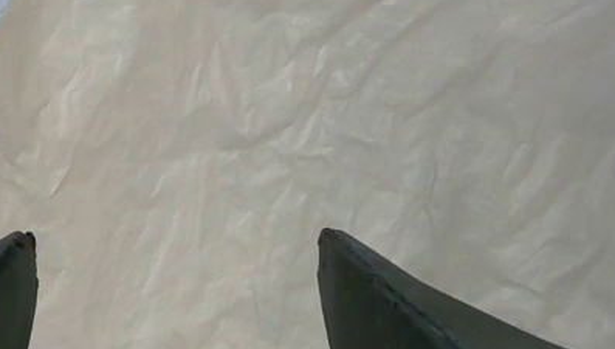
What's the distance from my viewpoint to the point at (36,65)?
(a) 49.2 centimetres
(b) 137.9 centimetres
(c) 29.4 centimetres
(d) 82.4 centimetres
a
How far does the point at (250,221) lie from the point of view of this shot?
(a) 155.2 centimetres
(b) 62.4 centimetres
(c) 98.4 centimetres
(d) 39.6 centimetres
d
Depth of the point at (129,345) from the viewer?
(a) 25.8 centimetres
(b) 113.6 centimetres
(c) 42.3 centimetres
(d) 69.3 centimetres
c
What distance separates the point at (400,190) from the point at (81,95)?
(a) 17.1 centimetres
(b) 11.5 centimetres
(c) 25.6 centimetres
c
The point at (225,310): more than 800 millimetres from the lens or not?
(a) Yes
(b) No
b
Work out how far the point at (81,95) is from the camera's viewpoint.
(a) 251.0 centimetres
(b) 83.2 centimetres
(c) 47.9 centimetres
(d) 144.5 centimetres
c
